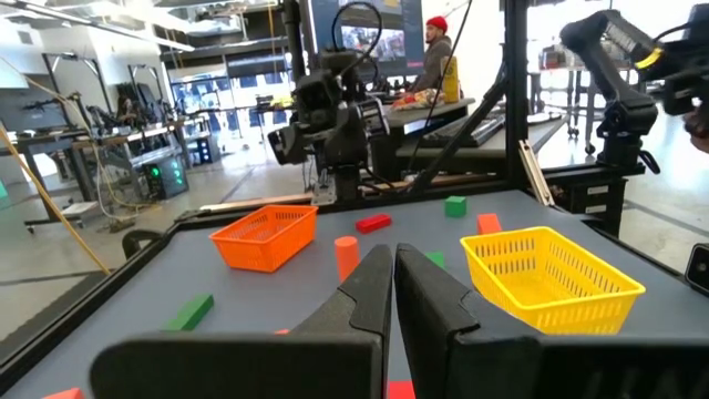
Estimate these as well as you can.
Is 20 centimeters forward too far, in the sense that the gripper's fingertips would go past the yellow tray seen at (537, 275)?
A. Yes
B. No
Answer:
B
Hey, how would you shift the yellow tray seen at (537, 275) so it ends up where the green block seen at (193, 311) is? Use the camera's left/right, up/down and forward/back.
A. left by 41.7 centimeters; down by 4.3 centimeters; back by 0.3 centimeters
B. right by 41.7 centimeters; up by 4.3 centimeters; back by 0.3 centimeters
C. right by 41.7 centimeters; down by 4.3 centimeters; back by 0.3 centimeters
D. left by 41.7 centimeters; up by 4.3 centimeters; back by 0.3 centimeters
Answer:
A
